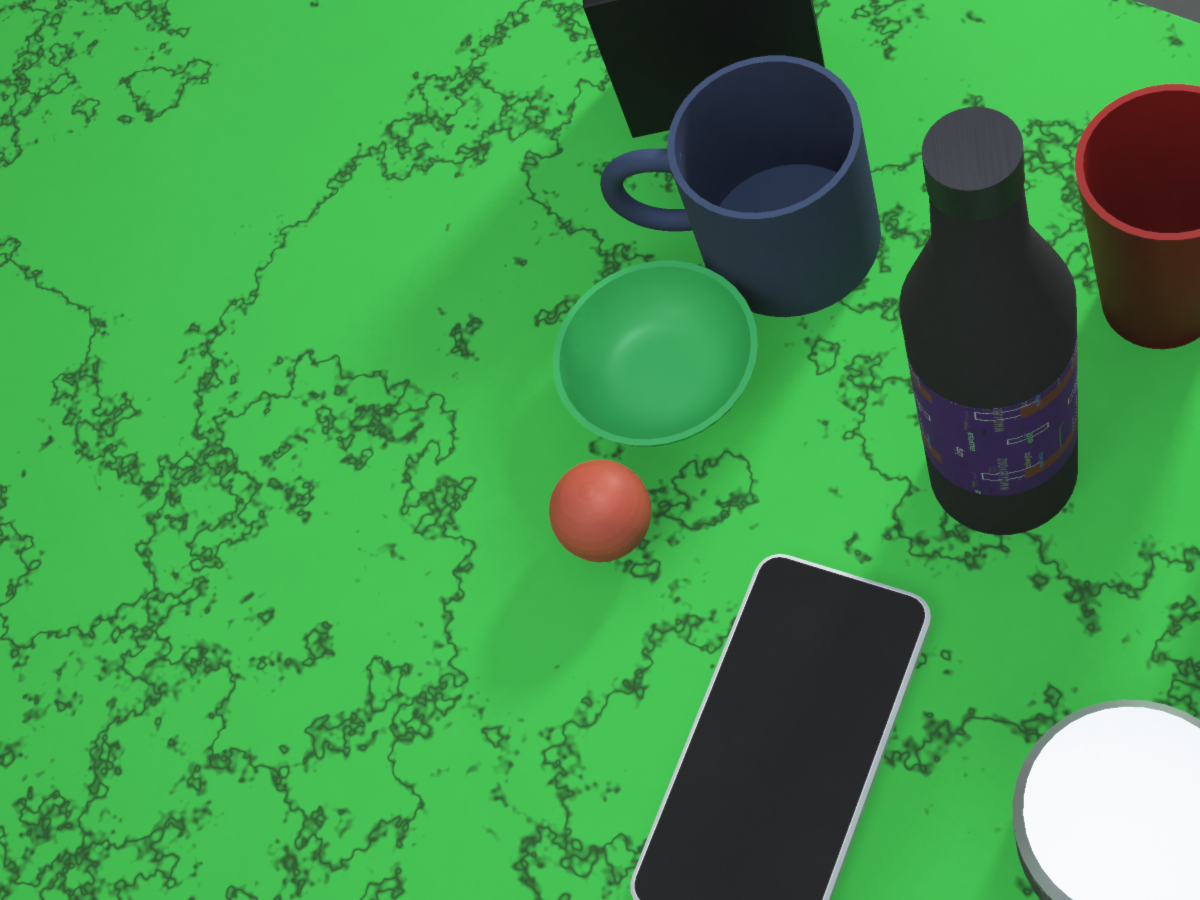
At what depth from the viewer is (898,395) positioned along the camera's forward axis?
2.539 feet

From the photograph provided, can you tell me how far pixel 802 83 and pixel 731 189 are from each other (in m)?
0.075

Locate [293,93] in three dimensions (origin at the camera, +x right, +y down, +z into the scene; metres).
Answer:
(-0.156, -0.181, 0.926)

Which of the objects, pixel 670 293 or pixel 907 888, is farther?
pixel 670 293

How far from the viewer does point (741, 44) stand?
0.808 metres

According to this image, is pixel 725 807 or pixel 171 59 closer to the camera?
pixel 725 807

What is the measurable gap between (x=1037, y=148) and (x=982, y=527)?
186 millimetres

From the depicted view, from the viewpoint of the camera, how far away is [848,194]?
2.441ft

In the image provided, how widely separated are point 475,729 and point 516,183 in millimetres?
269

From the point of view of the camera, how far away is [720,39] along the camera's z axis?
80.4cm

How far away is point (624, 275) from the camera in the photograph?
0.801 meters

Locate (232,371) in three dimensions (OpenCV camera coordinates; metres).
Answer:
(-0.174, -0.037, 0.861)

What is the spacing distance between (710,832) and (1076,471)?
0.205m

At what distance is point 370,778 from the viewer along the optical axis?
29.76 inches

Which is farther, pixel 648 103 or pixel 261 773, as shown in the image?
pixel 648 103

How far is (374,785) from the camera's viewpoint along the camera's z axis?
2.474ft

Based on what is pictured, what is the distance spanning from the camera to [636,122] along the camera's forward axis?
33.55 inches
